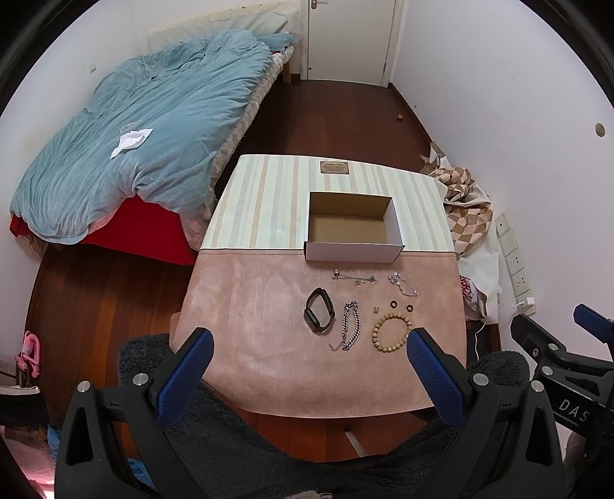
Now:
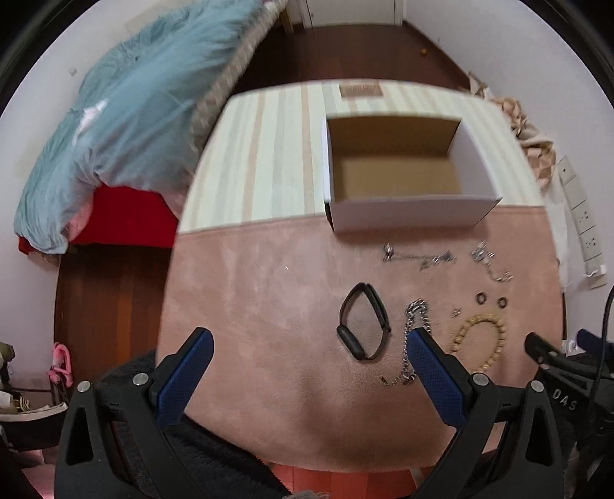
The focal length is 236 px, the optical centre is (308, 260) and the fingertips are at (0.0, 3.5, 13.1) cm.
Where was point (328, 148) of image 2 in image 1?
[308, 209]
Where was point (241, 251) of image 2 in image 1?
[247, 265]
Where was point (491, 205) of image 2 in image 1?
[399, 249]
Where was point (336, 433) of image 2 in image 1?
[301, 382]
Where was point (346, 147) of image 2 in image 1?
[319, 210]
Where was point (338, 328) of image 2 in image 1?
[305, 311]
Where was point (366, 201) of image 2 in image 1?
[326, 243]
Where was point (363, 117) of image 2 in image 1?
[332, 193]
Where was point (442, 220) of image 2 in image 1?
[370, 257]
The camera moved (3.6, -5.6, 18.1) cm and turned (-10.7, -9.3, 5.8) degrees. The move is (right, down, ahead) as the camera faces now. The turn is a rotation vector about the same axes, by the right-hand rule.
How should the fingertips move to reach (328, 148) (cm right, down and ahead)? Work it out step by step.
Same point in image 1: (308, 209)
Lens distortion: too large to triangulate
Depth by eye ~ 22.4 cm
Right of the camera ~ 2.1 cm
Down from the camera ~ -11.6 cm
Offset = (right, down, depth) - fingertips = (2.1, -11.6, 22.4) - (0.0, 3.5, 13.1) = (2.1, -15.1, 9.3) cm
Would closing now pinch that exact spot? no
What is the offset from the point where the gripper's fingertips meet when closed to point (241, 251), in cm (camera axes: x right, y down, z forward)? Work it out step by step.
Same point in image 1: (247, 265)
Lens distortion: small
Corrected for the turn = (247, 265) rotated by (10.7, 9.3, -5.8) degrees = (285, 225)
Shift in x = 285 - 241 = 44 px
Pixels from centre = 285 - 308 = -23 px
Depth = (focal length * move right - pixels from centre * move ahead) / shift = (236 * 3.6 - (-23) * 18.1) / 44 = (849.6 - (-416.3)) / 44 = 1265.9 / 44 = 28.8 cm
Right of the camera ~ -8.4 cm
Down from the camera ~ -1.1 cm
Offset = (right, down, depth) - fingertips = (-8.4, -1.1, 28.8) - (0.0, 3.5, 13.1) = (-8.4, -4.6, 15.7) cm
Would closing now pinch that exact spot? no
